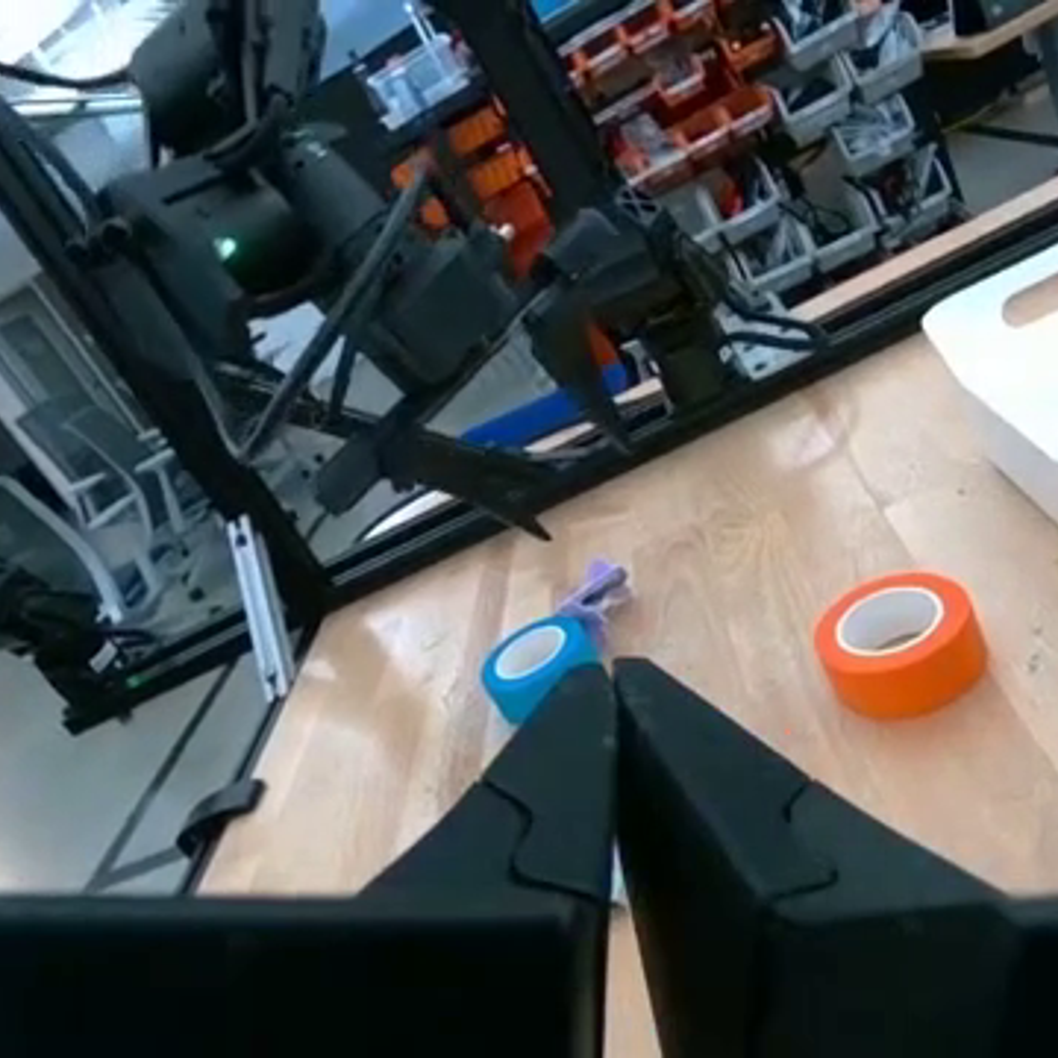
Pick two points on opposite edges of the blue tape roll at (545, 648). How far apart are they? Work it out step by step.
Actual size: about 6.2 cm
Edge pixels: (490, 699), (583, 626)
Apparent size = sqrt((583 - 490)^2 + (699 - 626)^2) = 118 px
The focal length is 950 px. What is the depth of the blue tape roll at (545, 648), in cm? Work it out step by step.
Distance = focal length * actual size / apparent size = 950 * 6.2 / 118 = 49.9 cm
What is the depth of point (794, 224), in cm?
219.1
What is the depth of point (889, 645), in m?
0.39
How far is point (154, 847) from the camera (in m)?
2.52
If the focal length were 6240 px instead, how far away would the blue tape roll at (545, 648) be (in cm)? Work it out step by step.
Distance = focal length * actual size / apparent size = 6240 * 6.2 / 118 = 327.9 cm
